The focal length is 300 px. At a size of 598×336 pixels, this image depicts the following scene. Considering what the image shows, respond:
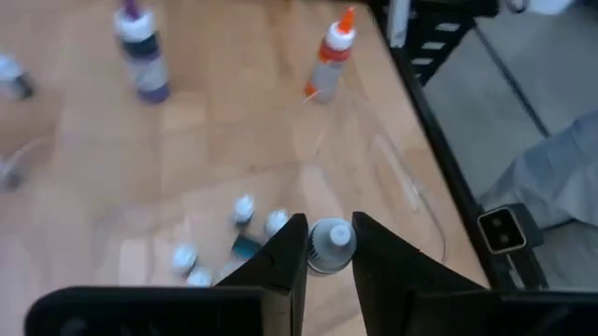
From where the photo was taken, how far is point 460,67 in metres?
1.94

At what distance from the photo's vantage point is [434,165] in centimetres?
39.1

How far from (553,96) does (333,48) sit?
231.3cm

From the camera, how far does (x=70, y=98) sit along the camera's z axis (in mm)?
317

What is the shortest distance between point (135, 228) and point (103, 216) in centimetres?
3.1

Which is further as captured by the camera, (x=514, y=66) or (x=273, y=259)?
(x=514, y=66)

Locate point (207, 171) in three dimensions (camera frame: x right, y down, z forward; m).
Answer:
(-0.096, -0.001, 0.311)

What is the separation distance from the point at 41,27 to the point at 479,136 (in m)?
1.83

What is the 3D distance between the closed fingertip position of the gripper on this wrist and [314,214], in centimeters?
20.7

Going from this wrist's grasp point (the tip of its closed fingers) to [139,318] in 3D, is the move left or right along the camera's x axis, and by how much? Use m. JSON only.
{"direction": "left", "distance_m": 0.029}

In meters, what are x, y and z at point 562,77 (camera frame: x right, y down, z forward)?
(1.822, -0.658, 2.087)

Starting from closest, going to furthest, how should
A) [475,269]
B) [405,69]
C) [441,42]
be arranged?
[475,269] < [405,69] < [441,42]

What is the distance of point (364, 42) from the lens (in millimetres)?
490

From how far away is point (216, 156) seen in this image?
1.056ft

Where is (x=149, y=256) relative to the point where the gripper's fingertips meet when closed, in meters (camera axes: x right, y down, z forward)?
(-0.142, 0.054, 0.150)

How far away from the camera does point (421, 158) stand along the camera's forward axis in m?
0.39

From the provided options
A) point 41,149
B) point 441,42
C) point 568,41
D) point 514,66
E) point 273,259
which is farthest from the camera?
point 568,41

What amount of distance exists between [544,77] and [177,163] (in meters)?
2.57

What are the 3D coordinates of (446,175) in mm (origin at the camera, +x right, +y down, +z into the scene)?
(184, 5, 383)

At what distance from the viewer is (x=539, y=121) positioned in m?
1.80

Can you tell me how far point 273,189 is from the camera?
1.044 feet

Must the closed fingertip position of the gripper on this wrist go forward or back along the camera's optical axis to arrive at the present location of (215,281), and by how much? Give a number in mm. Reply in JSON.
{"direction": "forward", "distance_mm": 152}

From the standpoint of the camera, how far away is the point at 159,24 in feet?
1.31

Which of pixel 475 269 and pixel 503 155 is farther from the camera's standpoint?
pixel 503 155

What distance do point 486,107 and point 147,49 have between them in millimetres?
1978

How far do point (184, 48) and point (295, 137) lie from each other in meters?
0.19

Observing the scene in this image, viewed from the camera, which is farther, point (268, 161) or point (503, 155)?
point (503, 155)
